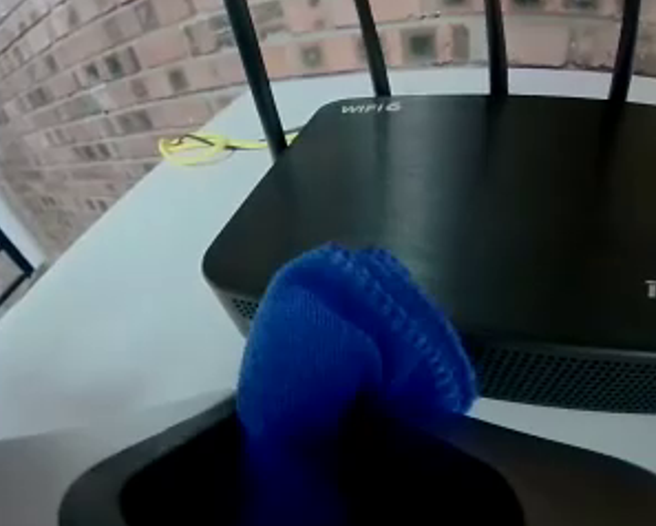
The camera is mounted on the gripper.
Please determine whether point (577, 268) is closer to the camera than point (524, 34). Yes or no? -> yes
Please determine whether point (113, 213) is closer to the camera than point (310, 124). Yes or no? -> no
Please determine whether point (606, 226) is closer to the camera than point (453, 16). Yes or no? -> yes
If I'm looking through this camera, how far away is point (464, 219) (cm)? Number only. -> 12.2
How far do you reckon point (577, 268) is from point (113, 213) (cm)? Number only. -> 33.2
